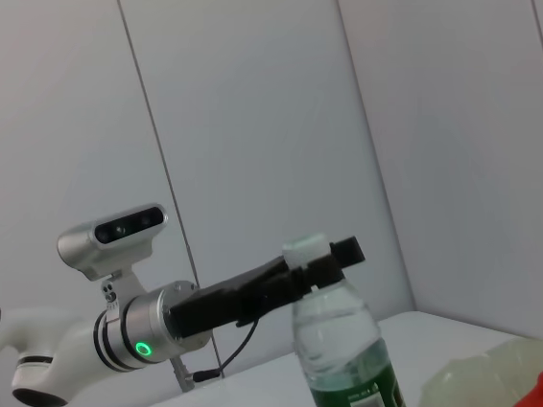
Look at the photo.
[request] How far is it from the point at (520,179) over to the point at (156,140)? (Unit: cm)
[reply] 50 centimetres
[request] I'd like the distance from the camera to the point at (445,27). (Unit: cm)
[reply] 72 centimetres
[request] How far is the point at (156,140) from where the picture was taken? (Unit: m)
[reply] 0.87 metres
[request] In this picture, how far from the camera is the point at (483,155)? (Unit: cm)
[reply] 72 centimetres
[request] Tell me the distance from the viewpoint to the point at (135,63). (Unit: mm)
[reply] 862 millimetres
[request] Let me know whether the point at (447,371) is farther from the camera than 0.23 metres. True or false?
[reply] true
